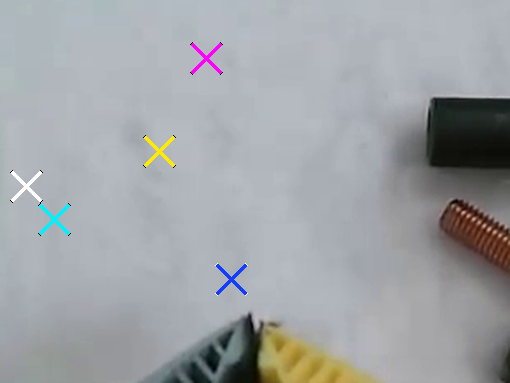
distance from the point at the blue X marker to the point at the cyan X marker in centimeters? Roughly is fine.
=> 5
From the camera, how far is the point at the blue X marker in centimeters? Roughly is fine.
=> 19
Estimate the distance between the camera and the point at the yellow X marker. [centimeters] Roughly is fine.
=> 21
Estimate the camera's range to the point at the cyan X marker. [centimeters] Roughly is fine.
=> 20
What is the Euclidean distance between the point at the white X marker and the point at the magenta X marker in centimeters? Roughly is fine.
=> 6
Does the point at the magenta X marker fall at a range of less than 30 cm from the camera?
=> yes
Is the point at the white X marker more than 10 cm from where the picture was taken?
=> yes
